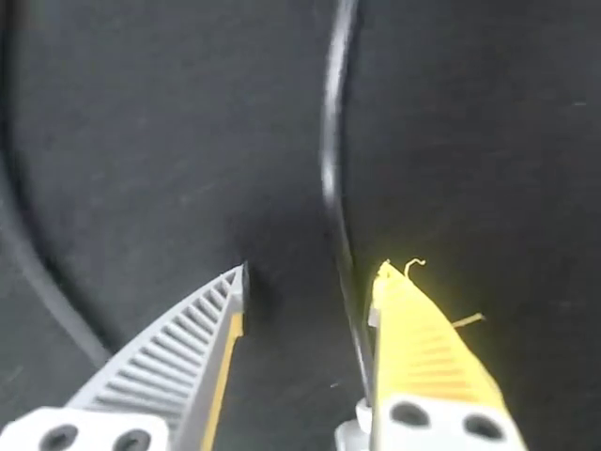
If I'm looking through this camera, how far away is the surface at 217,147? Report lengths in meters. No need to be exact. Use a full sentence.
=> Along the camera's viewing axis, the surface at 217,147 is 0.11 m out.
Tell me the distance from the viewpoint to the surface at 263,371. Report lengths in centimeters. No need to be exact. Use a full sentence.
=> From the lens, the surface at 263,371 is about 13 cm away.
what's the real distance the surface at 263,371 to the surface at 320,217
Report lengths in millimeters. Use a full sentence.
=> The surface at 263,371 and the surface at 320,217 are 49 mm apart.
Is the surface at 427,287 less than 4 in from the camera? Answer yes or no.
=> No.
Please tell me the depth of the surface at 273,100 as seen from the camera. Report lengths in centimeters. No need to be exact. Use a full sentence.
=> The surface at 273,100 has a depth from the camera of 11 cm.
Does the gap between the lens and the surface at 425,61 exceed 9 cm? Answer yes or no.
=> Yes.
